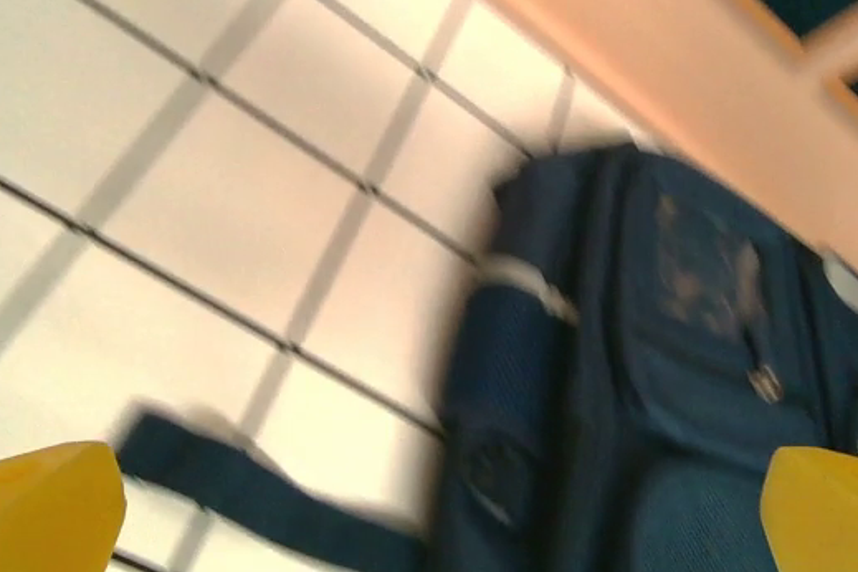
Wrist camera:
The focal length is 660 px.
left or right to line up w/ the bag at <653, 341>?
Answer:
right
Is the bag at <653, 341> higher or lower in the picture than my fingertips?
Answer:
higher
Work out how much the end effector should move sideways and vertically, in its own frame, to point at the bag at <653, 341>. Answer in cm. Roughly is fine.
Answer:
right by 10 cm and down by 11 cm
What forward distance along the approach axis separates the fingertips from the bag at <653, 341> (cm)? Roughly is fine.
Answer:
19 cm
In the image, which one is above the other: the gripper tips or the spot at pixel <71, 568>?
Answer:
the gripper tips
